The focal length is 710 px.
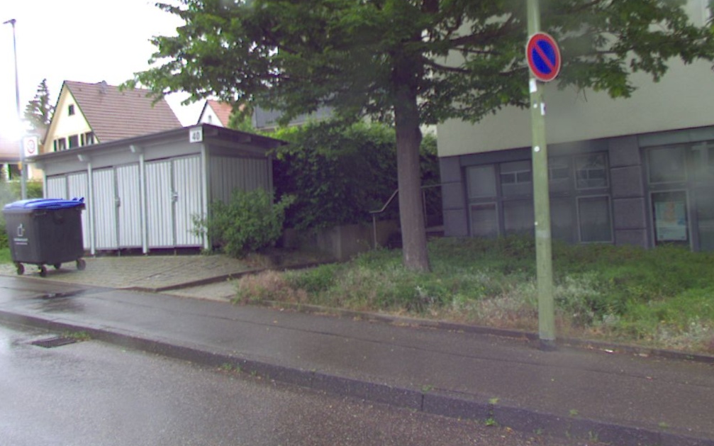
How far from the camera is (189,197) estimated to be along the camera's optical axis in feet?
41.7

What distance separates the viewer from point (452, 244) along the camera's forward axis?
1145 centimetres

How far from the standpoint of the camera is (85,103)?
2076 inches

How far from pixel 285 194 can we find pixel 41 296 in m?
4.35

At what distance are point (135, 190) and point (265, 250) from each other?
3.11 m

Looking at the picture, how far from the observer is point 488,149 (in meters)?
13.1

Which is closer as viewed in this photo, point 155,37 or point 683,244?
point 155,37

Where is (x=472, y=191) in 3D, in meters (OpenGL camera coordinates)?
(2.17, 0.59, -13.65)

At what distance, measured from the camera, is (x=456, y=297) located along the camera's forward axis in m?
7.79

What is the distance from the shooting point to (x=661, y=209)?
460 inches

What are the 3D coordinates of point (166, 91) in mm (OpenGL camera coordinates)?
(-3023, 2031, -10939)

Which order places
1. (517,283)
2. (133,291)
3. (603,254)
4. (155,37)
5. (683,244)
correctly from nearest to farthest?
(517,283) → (155,37) → (133,291) → (603,254) → (683,244)

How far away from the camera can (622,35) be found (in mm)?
9784

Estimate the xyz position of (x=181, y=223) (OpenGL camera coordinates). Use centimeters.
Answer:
(-324, -2, -1282)

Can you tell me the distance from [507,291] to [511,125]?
558 centimetres

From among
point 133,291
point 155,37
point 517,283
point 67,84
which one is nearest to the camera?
point 517,283

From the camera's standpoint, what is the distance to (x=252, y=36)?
8645 mm

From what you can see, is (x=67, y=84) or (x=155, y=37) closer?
(x=155, y=37)

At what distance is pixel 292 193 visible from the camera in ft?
49.2

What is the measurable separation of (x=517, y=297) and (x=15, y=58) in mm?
16620

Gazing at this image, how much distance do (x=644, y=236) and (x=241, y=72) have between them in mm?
7018

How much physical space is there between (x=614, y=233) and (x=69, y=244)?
9.30 m

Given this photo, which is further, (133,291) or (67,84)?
(67,84)
